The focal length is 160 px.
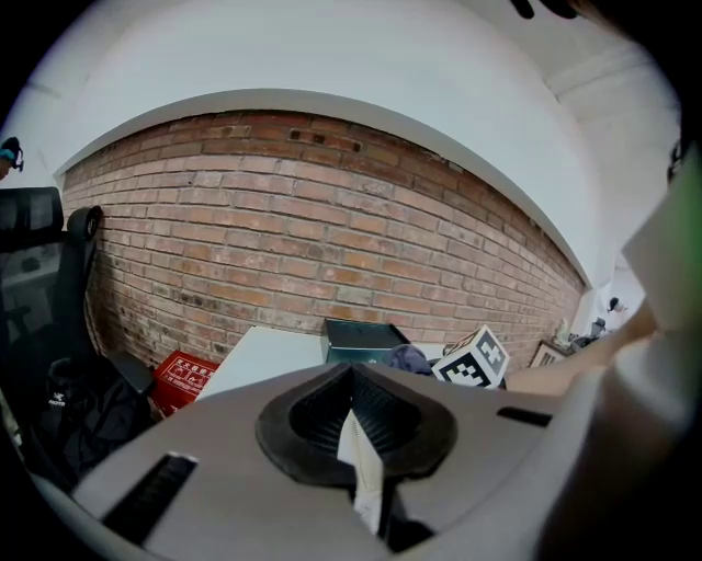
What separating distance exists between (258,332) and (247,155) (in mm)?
564

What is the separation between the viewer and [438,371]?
0.619 feet

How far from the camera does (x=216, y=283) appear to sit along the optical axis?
0.462 m

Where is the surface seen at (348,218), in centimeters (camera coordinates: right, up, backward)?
(-0.7, 18.6, -48.1)

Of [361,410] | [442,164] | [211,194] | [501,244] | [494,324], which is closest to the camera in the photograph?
[361,410]

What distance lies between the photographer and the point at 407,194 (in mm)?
487

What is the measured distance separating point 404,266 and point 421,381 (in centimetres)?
48.9

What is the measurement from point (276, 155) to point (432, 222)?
548 mm

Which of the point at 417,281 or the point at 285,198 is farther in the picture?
the point at 417,281

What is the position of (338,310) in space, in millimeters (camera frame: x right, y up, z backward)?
(-39, -100, -536)

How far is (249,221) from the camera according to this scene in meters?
0.441

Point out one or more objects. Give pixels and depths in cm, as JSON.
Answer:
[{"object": "bench", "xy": [263, 356], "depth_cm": 38.7}, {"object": "cloth", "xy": [408, 358], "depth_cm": 27.8}, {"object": "dark box", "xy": [359, 338], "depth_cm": 45.5}, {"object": "brick wall", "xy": [328, 218], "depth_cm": 47.1}]

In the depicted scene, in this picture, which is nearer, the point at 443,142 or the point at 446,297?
the point at 443,142

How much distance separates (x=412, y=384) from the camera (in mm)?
77

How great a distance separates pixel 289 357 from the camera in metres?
0.410

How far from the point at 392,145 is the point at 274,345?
727mm

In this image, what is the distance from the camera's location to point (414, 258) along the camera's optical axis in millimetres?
535

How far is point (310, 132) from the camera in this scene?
0.404m
